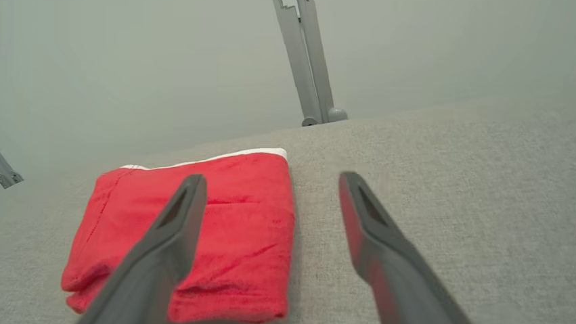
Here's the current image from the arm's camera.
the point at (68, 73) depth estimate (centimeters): 77
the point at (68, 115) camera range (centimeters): 85
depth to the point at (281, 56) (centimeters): 68
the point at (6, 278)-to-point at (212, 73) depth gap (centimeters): 41
